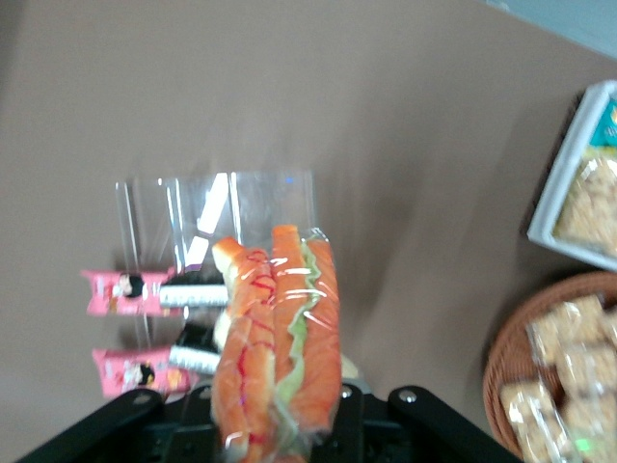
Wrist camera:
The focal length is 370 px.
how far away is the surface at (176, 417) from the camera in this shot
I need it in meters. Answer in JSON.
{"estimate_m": 0.098}
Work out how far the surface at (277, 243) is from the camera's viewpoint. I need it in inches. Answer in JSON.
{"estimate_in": 5.7}
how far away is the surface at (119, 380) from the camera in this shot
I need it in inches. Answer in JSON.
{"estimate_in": 17.8}
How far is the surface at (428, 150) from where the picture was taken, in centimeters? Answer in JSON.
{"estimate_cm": 48.7}
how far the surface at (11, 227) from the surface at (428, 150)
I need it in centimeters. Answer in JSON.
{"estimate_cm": 55.9}
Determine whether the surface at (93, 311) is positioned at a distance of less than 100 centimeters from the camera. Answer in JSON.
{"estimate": true}
